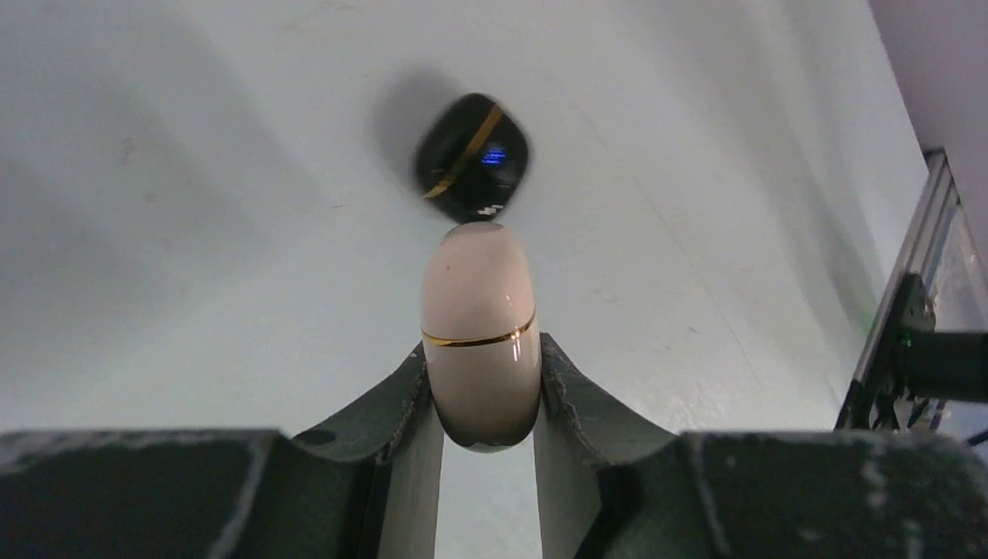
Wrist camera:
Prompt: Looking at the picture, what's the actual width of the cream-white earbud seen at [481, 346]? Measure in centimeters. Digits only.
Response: 2.3

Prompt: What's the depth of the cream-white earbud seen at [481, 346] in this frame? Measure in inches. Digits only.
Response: 3.6

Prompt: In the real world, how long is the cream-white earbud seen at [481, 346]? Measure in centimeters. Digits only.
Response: 4.7

